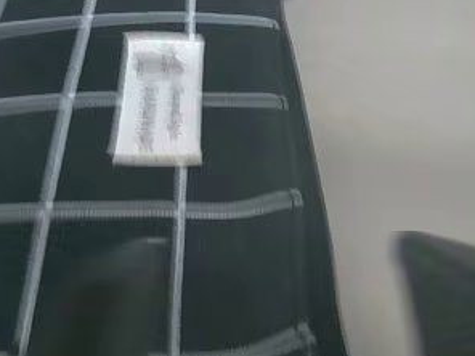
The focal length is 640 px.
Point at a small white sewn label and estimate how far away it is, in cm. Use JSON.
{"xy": [156, 119], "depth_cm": 17.1}
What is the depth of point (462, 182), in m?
0.180
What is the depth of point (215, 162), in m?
0.163
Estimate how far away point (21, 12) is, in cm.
20.1
